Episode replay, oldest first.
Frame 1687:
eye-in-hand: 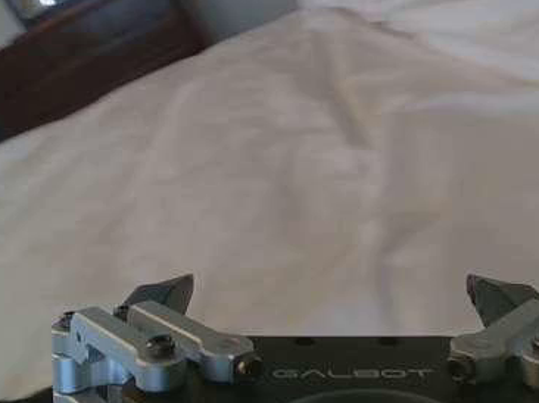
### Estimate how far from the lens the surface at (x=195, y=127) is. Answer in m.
0.804 metres or so.

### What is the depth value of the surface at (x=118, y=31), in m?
2.923 metres or so.

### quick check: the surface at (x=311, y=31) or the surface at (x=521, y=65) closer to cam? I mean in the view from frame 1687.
The surface at (x=521, y=65) is closest.

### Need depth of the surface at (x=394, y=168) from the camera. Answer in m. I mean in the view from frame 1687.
Approximately 0.469 metres.

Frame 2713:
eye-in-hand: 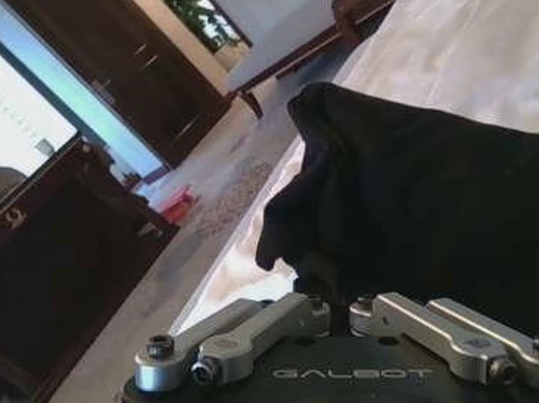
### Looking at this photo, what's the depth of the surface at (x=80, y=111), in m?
Maybe 4.961 metres.

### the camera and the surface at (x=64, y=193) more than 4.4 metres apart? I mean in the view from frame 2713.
no

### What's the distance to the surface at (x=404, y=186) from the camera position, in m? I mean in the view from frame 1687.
I'd estimate 0.442 metres.

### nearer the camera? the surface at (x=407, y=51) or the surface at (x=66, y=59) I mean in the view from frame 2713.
That would be the surface at (x=407, y=51).

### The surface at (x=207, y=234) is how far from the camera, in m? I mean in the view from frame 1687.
Depth: 0.535 metres.

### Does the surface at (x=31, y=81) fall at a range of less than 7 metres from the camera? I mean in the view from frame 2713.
yes

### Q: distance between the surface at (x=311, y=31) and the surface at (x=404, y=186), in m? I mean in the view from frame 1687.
Roughly 0.667 metres.

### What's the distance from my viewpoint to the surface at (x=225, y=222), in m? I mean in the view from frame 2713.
2.936 metres from the camera.

